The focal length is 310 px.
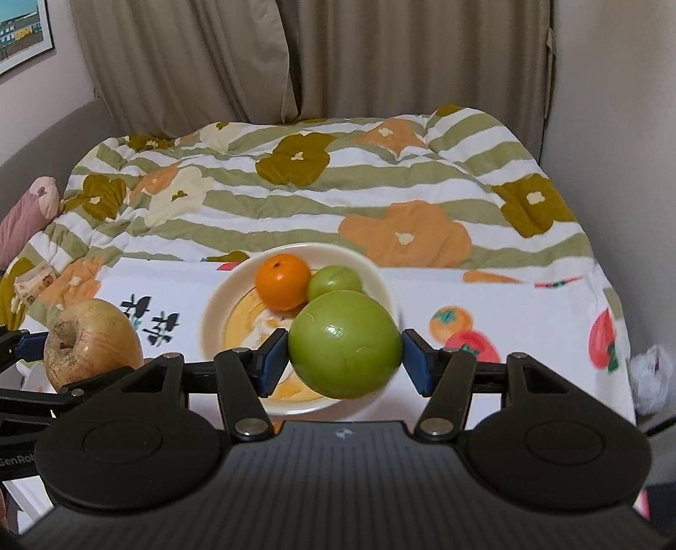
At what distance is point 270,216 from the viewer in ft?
2.620

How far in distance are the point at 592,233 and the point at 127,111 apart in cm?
216.0

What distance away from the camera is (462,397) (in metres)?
0.068

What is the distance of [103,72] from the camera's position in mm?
1065

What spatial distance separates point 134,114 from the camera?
4.177 ft

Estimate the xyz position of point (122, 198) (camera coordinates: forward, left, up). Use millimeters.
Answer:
(958, 826, 239)

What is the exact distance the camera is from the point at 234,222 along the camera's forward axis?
802 mm

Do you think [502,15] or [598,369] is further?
[502,15]

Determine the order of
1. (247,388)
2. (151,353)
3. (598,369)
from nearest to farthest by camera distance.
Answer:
1. (247,388)
2. (598,369)
3. (151,353)

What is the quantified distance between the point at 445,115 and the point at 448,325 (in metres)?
0.930

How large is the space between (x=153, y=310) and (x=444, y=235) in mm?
564

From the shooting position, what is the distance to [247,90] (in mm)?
1109

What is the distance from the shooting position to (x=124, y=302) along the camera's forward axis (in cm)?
37.6

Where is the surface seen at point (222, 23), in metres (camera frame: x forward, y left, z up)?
(0.906, 0.468, 0.936)

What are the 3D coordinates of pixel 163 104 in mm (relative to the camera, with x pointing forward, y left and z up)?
(1254, 899, 791)

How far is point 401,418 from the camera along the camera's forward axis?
24.8 centimetres

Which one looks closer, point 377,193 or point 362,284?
point 362,284

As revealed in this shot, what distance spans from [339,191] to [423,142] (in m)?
0.415

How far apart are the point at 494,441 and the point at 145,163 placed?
143.9cm

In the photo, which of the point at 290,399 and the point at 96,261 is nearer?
the point at 290,399

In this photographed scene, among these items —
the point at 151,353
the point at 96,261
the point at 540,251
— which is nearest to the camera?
the point at 151,353

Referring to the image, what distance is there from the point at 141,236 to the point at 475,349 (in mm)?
938

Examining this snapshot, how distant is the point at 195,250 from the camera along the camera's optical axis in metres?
0.745
